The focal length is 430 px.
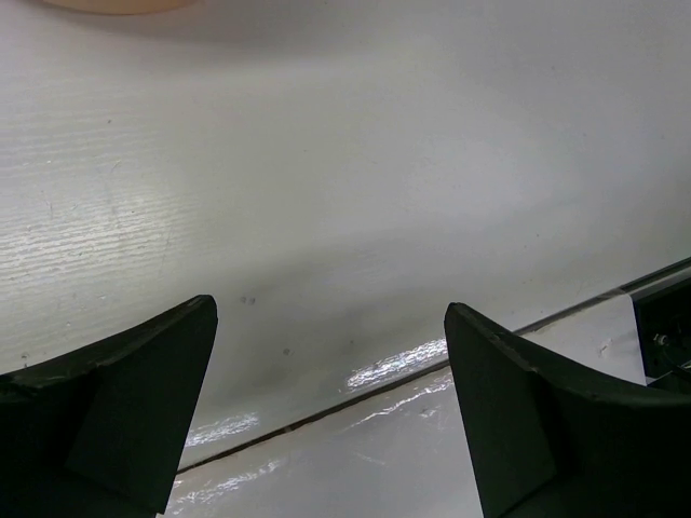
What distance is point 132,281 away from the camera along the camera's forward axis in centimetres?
23.2

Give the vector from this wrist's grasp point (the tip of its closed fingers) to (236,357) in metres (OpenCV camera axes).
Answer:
(-0.058, 0.040, 0.102)

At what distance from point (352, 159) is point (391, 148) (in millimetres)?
30

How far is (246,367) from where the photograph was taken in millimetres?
253

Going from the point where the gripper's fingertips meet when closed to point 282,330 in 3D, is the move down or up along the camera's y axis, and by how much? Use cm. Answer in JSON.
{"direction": "down", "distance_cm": 2.5}

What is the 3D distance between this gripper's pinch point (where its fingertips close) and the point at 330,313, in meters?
0.124

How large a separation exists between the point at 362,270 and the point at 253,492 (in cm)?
15.0

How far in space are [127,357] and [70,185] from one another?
17.3cm

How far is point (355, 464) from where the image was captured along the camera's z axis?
0.274m

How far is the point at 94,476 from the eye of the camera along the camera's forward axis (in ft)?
0.266

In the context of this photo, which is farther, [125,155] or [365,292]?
[365,292]

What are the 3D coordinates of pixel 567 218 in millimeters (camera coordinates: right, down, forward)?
(182, -37, 347)

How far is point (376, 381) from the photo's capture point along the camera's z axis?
0.283 m

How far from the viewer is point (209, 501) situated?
24.1cm

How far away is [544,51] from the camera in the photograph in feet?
1.116

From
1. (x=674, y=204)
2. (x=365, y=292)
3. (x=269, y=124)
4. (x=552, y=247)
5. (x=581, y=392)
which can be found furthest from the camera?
(x=674, y=204)

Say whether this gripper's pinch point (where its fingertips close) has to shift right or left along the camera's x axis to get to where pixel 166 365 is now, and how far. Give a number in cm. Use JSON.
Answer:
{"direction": "left", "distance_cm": 4.1}

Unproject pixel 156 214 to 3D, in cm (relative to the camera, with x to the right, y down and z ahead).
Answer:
(-10.6, -2.7, 23.6)

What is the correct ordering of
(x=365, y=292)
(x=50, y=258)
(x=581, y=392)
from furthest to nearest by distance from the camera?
(x=365, y=292), (x=50, y=258), (x=581, y=392)

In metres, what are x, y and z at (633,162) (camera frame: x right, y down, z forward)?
(0.258, -0.090, 0.376)

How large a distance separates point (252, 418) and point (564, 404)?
0.218 metres

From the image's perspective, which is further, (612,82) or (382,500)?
(612,82)

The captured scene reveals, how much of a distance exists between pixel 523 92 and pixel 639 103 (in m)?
0.136

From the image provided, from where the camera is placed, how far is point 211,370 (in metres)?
0.246

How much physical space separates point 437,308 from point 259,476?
15.8cm

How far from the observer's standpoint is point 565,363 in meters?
0.090

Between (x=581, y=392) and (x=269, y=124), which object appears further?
(x=269, y=124)
